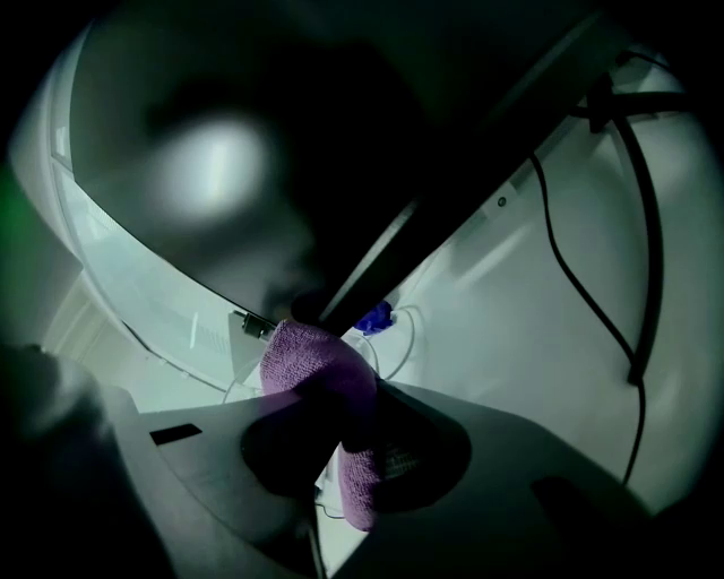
Tell me the distance between the camera and pixel (x=515, y=224). (in millimeters)

135 mm

Compared with pixel (x=242, y=346), is pixel (x=381, y=344) farther from the camera?

No

Range to pixel (x=451, y=391)? (in millimeters)

131 mm

Now find how far pixel (x=247, y=339) is from pixel (x=517, y=323). (in millimeters)

519 mm

Need to know if pixel (x=517, y=323) is further from the camera than pixel (x=439, y=322).

No

What's the depth to pixel (x=247, y=339)? (in millimeters)

388 mm

Let me check the distance from pixel (x=381, y=344) to pixel (x=242, y=346). (in millimeters)

413 mm

